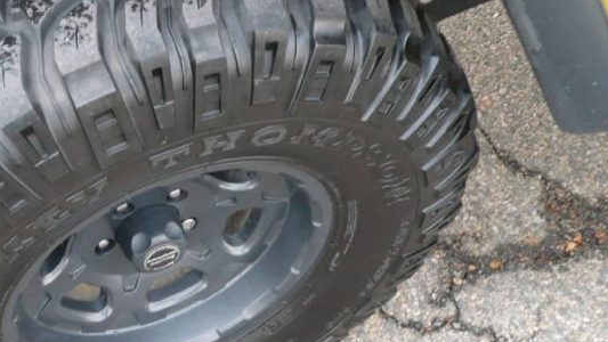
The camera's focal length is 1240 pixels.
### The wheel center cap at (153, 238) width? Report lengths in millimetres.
around 86 millimetres

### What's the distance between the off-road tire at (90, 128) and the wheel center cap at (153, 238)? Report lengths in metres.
around 0.295 metres

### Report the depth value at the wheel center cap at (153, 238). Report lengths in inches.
around 61.9 inches

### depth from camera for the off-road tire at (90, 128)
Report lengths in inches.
around 51.8 inches

